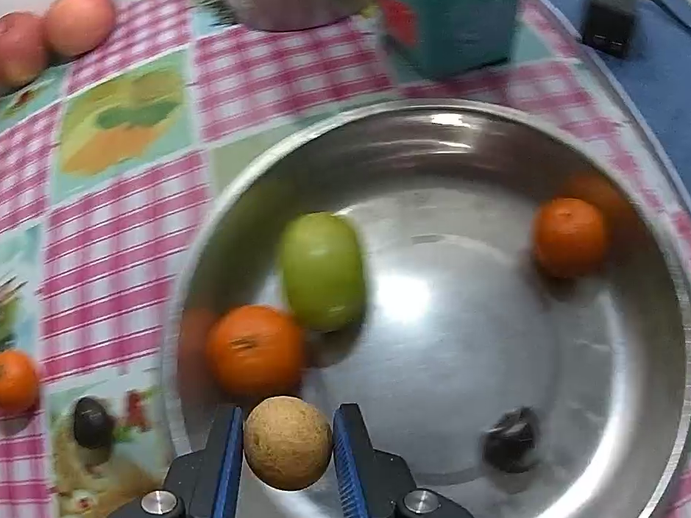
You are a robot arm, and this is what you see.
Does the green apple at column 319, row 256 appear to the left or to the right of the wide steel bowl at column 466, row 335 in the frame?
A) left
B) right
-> A
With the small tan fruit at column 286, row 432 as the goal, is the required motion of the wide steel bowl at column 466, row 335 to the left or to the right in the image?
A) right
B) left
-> B
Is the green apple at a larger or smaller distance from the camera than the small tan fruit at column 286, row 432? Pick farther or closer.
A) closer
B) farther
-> B
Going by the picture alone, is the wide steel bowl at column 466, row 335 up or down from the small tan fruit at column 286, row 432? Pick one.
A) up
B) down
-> A
